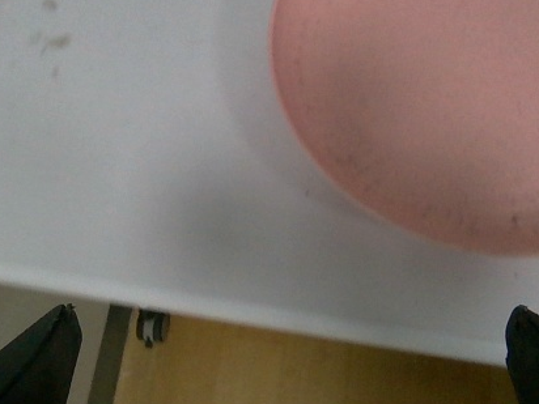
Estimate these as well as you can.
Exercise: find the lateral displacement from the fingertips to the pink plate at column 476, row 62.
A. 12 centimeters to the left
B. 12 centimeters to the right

B. 12 centimeters to the right

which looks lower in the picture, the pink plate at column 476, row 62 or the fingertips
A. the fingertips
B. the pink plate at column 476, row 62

A. the fingertips

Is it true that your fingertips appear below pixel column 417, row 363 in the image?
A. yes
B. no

B. no

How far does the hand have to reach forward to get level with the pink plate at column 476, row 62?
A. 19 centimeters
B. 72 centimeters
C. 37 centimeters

A. 19 centimeters

